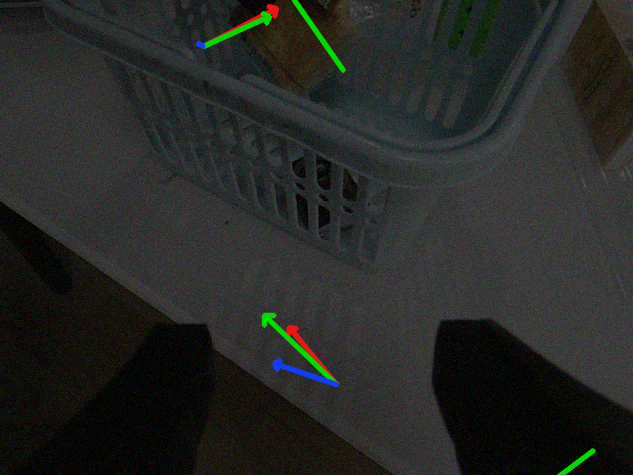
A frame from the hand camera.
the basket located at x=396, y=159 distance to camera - 9.3in.
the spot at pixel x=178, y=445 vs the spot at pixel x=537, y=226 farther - The spot at pixel x=537, y=226.
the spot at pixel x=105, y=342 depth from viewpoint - 47.1in.
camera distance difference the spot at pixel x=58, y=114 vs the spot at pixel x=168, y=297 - 4.1in.
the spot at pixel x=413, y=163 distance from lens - 9.3in.
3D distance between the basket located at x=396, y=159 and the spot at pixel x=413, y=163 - 0.3in.
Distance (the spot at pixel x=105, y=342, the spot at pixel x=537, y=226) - 42.3in.
